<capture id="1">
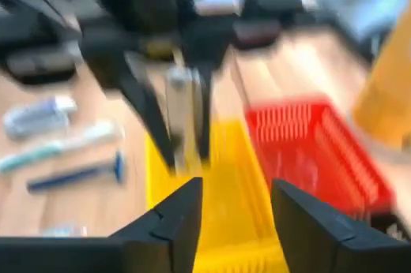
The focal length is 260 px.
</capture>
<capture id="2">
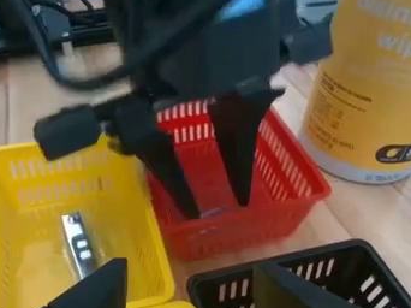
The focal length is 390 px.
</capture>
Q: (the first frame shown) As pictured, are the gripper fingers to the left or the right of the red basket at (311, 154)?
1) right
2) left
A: 2) left
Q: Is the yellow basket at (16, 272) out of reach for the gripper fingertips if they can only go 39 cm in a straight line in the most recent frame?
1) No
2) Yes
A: 1) No
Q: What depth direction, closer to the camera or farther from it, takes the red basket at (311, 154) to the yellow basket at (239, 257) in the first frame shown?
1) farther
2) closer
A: 2) closer
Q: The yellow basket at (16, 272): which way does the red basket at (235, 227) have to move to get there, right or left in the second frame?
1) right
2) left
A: 2) left
